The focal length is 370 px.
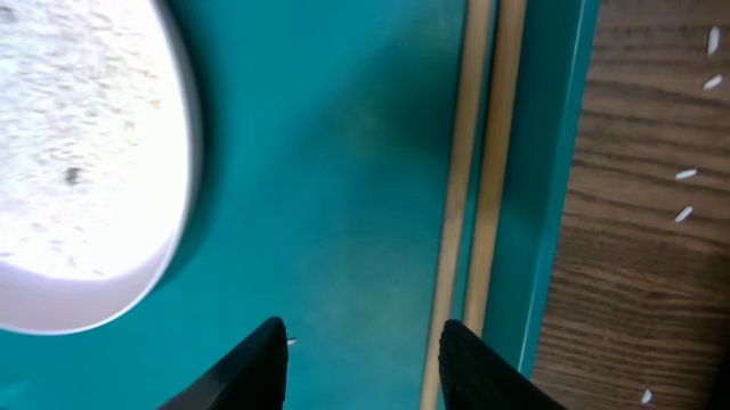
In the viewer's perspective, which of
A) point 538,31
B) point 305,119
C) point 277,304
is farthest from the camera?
point 277,304

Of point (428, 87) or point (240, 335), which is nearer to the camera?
point (428, 87)

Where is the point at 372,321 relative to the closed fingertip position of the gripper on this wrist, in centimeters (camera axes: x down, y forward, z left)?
(1.4, 5.7, -0.5)

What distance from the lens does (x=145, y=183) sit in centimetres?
14.5

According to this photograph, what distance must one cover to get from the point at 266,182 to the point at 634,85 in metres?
0.127

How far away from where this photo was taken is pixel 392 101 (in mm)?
124

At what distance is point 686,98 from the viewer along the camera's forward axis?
0.111 m

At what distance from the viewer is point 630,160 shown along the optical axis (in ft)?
0.388

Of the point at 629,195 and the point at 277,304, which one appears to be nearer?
the point at 629,195

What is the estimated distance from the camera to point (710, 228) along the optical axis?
120 millimetres

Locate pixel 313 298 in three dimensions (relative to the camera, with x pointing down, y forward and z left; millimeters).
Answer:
(40, 154, 20)

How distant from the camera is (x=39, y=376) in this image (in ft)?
0.675

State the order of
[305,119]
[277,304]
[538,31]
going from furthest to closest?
1. [277,304]
2. [305,119]
3. [538,31]

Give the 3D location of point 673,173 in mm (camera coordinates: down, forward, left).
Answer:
(-9, 117, -100)

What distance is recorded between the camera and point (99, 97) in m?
0.135

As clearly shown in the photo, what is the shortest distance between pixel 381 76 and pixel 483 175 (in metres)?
0.048

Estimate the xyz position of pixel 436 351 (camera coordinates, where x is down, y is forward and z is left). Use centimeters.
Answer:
(6.0, 15.0, -3.0)

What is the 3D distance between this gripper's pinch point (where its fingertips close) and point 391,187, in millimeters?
57

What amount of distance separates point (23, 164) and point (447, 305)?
0.598ft

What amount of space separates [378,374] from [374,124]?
0.106 meters

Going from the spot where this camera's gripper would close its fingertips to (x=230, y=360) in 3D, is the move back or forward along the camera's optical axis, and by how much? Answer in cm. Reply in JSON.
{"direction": "back", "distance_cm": 2.5}

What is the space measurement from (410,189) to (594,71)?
0.068m

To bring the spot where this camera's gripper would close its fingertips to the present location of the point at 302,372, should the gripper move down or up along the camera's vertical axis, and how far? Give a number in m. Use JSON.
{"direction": "down", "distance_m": 0.042}

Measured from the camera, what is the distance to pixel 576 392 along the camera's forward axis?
14.7 centimetres

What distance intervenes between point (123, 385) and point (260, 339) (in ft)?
0.555

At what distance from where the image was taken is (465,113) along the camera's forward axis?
4.72 inches
